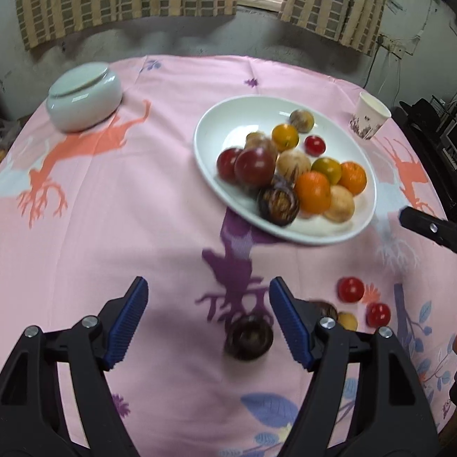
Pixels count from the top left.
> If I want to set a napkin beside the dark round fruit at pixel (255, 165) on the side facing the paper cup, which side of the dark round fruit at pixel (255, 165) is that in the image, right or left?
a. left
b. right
b.
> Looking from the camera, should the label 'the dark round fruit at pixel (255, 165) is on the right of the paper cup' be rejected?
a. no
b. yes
b.
